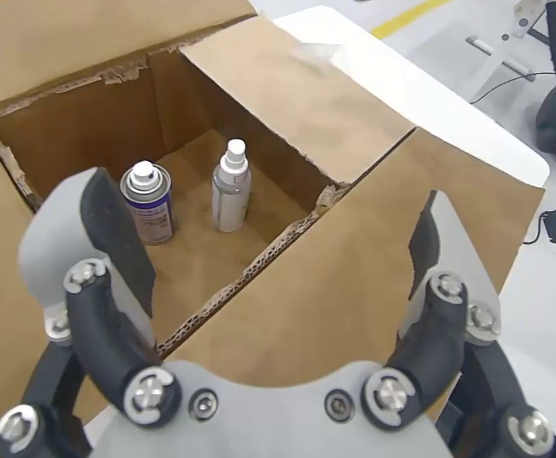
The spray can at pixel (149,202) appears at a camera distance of 0.28 m.
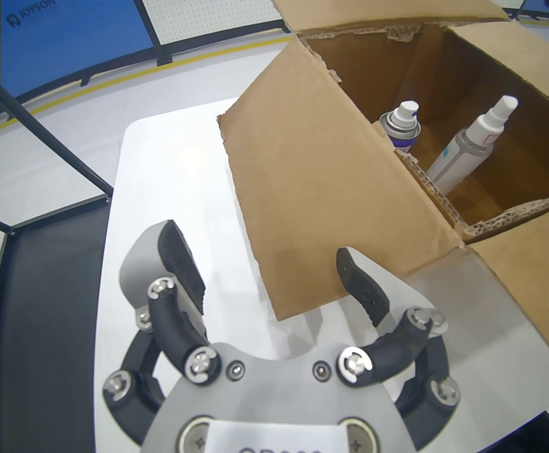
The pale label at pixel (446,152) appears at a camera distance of 0.22 m.
